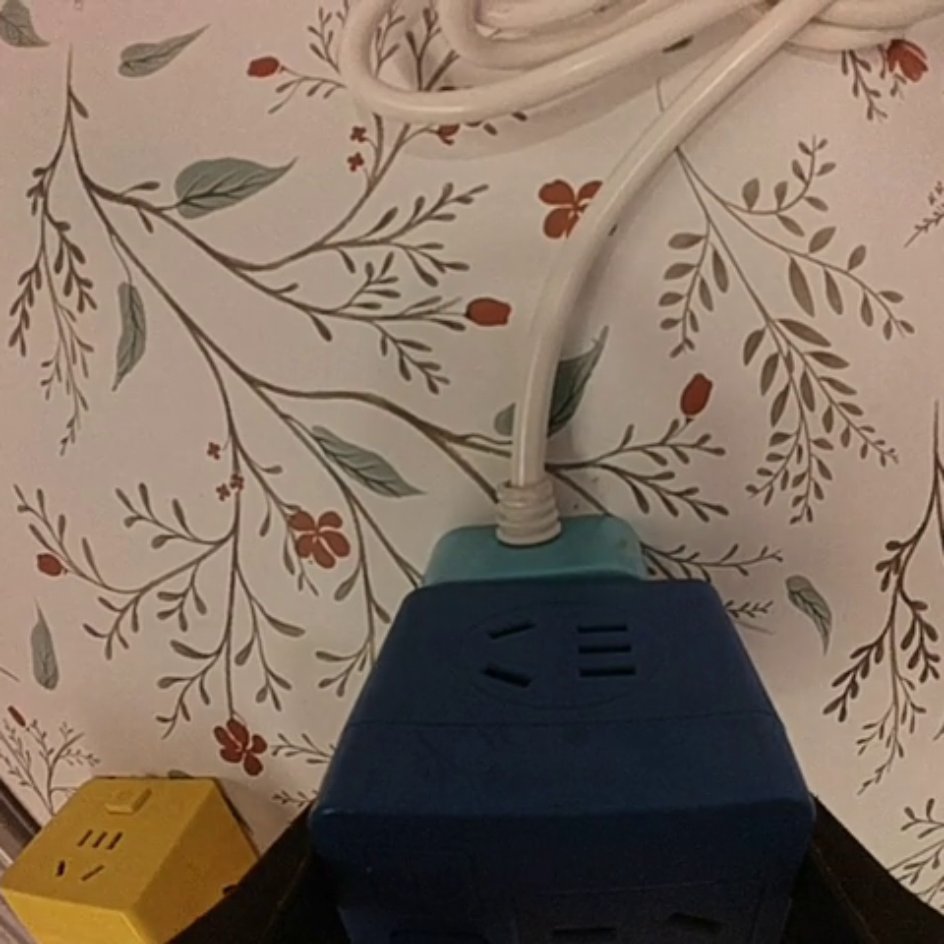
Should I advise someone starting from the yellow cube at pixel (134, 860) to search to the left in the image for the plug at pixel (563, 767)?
no
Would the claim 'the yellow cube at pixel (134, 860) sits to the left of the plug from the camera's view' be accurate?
yes
